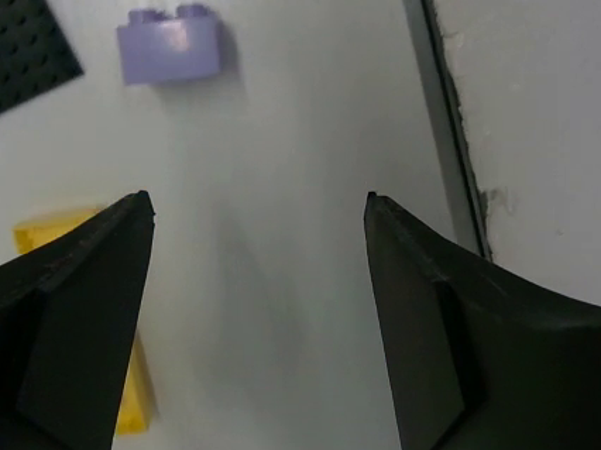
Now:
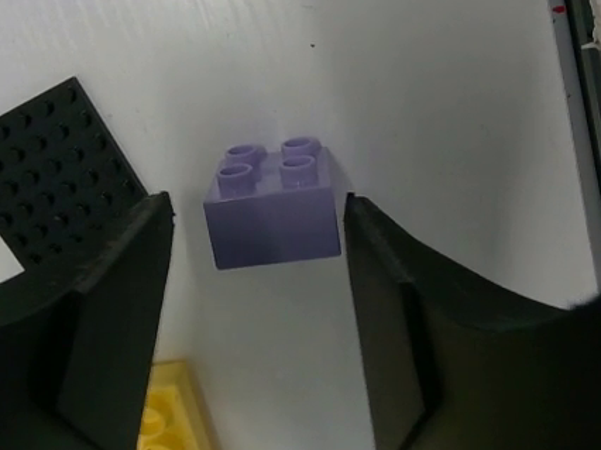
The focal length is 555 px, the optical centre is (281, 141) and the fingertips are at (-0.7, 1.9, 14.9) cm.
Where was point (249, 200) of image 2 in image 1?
[152, 26]
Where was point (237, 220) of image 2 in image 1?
[143, 42]
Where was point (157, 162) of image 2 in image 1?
[84, 29]
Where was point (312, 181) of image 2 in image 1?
[201, 14]
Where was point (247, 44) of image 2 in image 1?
out of view
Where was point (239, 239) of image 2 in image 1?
[144, 57]
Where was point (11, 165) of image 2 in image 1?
out of view
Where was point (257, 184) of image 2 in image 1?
[160, 19]
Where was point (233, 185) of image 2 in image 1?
[141, 18]
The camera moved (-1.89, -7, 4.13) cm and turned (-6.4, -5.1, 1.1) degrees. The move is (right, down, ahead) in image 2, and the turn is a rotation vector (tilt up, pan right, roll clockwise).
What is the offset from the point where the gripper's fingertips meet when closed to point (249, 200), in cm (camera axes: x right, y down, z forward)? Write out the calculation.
Match in image 1: (152, 26)
Lens distortion: small
With the camera's turn undone = (152, 26) rotated by (6.4, 5.1, -1.1) degrees = (197, -36)
Parallax in y = -36 − 200 = -236 px
Pixels from centre = -36 − 141 = -177 px
Depth = (focal length × move down − pixels from centre × move ahead) / parallax = (555 × (-7) − (-177) × 4.13) / (-236) = (-3885 − (-731.01)) / (-236) = -3153.99 / (-236) = 13.4 cm
Right of the camera = (x − centre x) × depth / focal length = (249 − 281) × 13.4 / 555 = -0.8 cm
Down from the camera = (y − centre y) × depth / focal length = (200 − 141) × 13.4 / 555 = 1.4 cm
Offset = (right, down, depth) − fingertips = (-0.8, 1.4, 13.4) − (-0.7, 1.9, 14.9) = (-0.1, -0.5, -1.5) cm
Is that point where the fingertips would close? maybe
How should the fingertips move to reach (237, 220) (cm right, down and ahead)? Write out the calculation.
Match in image 1: (143, 42)
Lens distortion: small
With the camera's turn undone = (143, 42) rotated by (6.4, 5.1, -1.1) degrees = (189, -19)
Parallax in y = -19 − 220 = -239 px
Pixels from centre = -19 − 141 = -160 px
Depth = (focal length × move down − pixels from centre × move ahead) / parallax = (555 × (-7) − (-160) × 4.13) / (-239) = (-3885 − (-660.8)) / (-239) = -3224.2 / (-239) = 13.5 cm
Right of the camera = (x − centre x) × depth / focal length = (237 − 281) × 13.5 / 555 = -1.1 cm
Down from the camera = (y − centre y) × depth / focal length = (220 − 141) × 13.5 / 555 = 1.9 cm
Offset = (right, down, depth) − fingertips = (-1.1, 1.9, 13.5) − (-0.7, 1.9, 14.9) = (-0.4, 0.0, -1.4) cm
Is that point where the fingertips would close? maybe
